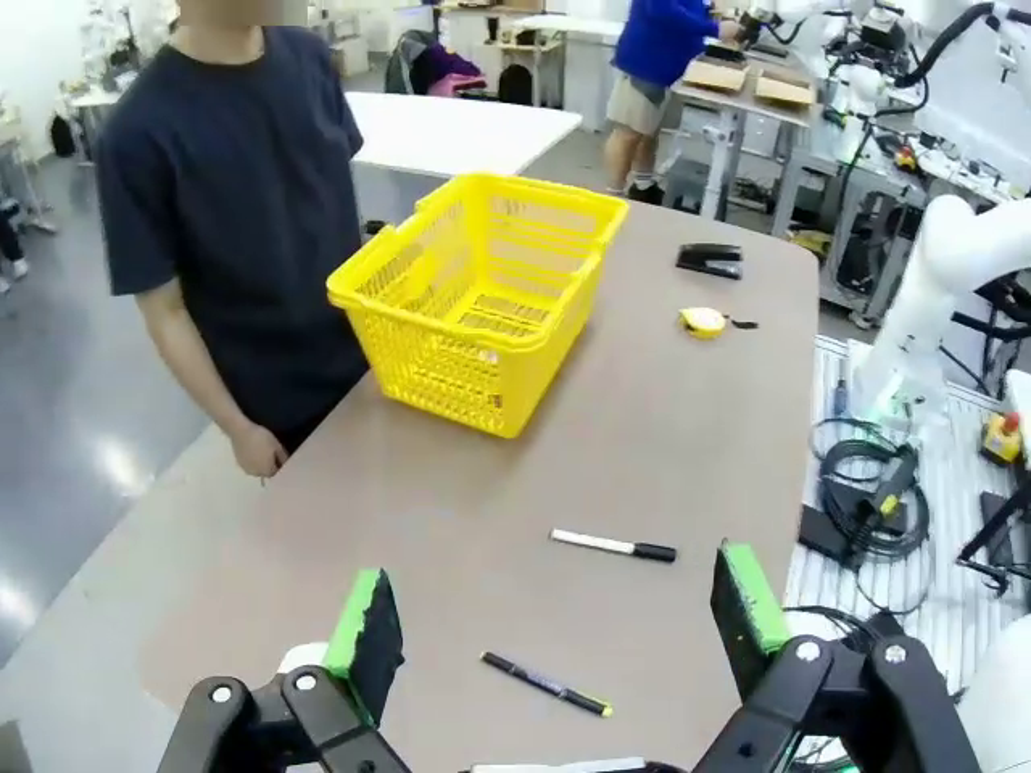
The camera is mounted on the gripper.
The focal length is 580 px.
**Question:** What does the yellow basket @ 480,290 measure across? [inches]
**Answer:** 12.2 inches

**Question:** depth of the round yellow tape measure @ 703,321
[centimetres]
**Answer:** 85.9 centimetres

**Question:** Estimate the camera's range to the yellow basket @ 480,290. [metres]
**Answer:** 0.913 metres

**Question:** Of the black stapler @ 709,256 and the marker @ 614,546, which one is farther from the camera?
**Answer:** the black stapler

